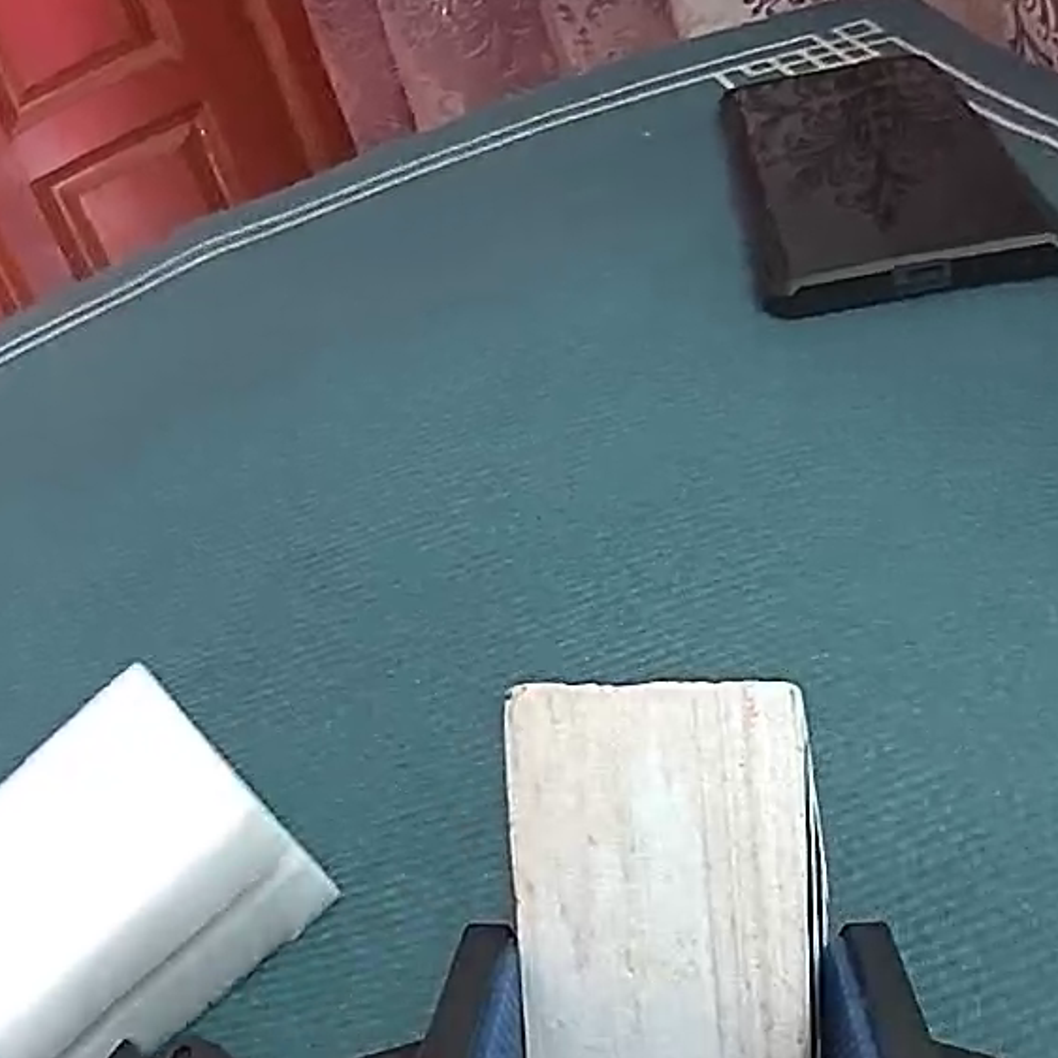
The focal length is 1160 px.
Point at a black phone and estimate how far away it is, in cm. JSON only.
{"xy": [876, 191], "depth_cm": 28.4}
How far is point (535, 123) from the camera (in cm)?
41.3
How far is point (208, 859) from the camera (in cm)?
15.7
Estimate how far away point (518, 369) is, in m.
0.276
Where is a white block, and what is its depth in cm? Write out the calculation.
Location: (657, 812)
Edge pixels: (521, 959), (820, 945)
Span in pixels = sqrt((820 - 521)**2 + (959 - 945)**2) = 299 px
True span ~ 3.0 cm
Distance from the camera = focal length * true span / span in pixels = 1160 * 3.0 / 299 = 11.6 cm
